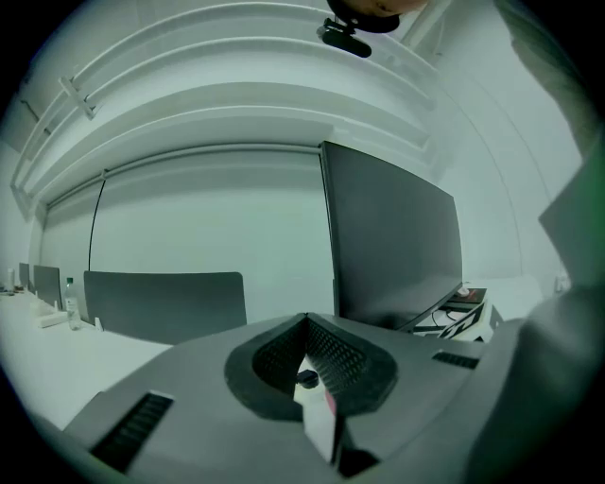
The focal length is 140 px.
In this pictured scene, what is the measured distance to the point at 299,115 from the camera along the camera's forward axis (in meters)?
0.661

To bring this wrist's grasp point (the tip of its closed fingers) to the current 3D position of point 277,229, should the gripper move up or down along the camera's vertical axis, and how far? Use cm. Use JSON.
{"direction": "up", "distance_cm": 11.8}

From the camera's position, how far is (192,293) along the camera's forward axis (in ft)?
1.225

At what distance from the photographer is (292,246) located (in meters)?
0.759

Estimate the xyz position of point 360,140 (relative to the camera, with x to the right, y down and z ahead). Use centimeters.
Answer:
(38.1, -66.8, 79.1)

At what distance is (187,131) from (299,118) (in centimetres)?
66.0

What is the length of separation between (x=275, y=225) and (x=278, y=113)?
63.6 cm

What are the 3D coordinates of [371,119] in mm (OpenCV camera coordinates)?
(495, -887, 793)

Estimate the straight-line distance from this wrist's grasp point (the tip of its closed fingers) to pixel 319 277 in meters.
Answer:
0.678

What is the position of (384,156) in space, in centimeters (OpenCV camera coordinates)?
(56.4, -59.0, 82.7)

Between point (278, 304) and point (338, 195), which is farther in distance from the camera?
point (278, 304)

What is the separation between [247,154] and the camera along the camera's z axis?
0.786 m

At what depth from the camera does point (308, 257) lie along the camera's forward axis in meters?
0.770

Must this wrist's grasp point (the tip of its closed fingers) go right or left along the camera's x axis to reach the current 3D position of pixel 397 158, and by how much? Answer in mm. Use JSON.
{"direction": "right", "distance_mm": 703}

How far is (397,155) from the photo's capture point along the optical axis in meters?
0.878

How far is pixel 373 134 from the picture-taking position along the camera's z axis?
837mm

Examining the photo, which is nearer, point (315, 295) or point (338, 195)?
point (338, 195)

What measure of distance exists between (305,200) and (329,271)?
1.415 feet

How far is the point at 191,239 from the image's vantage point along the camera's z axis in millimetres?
641

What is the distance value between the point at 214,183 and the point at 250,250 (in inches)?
17.66

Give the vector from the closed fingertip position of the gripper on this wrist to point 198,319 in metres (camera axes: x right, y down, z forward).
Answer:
(-0.341, 0.200, 0.254)

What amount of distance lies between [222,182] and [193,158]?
0.314 m

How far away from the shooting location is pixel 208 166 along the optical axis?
724mm

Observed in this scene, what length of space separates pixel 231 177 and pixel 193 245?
437 mm
